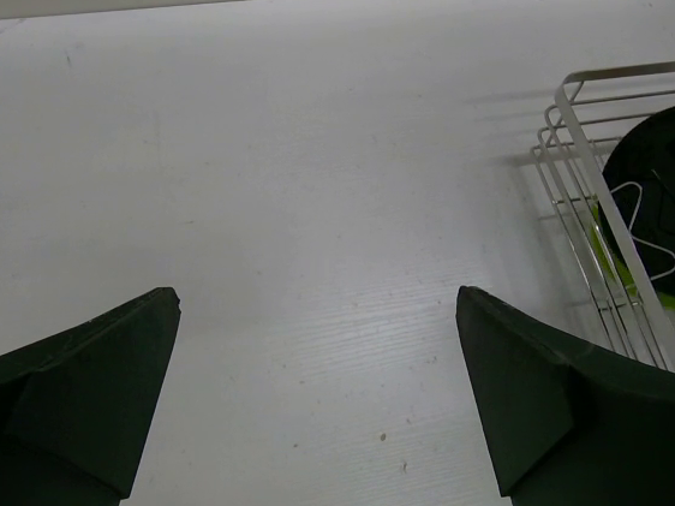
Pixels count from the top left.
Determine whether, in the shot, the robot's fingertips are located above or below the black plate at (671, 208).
below

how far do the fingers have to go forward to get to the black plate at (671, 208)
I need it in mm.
171

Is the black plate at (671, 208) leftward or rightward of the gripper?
right

